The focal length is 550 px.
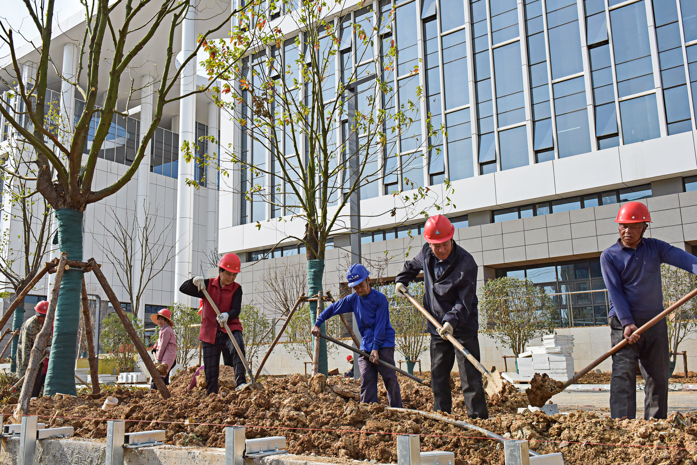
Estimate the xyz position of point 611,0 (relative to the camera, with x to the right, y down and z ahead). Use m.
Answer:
(10.37, -9.15, 21.88)

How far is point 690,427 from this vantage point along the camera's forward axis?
11.5ft

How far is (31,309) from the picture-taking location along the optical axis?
3916 cm

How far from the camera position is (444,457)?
2783mm

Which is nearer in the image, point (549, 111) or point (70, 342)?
point (70, 342)

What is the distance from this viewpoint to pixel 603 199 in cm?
2158

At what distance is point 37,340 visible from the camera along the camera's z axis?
5.89m

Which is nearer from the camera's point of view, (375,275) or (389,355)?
(389,355)

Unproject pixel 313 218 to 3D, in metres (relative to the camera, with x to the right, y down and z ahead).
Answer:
(-0.53, -0.21, 8.38)

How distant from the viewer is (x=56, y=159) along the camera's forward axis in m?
7.04

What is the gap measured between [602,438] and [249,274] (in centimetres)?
2849

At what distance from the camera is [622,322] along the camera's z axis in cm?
462

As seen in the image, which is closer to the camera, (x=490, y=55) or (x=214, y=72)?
(x=214, y=72)

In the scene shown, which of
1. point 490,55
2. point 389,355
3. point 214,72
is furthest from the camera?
point 490,55

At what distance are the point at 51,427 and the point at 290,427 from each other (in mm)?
2104

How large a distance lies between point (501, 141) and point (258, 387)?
19552 mm

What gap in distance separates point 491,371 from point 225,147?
33.0 meters

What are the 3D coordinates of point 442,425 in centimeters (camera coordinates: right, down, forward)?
(69, 141, 406)

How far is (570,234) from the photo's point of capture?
21.8m

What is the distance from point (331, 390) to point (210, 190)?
1531 inches

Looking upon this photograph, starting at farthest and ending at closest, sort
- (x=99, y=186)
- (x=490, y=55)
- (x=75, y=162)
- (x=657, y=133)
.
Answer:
(x=99, y=186), (x=490, y=55), (x=657, y=133), (x=75, y=162)

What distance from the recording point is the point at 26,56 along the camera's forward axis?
36.4 m

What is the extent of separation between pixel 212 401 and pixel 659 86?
69.3 ft
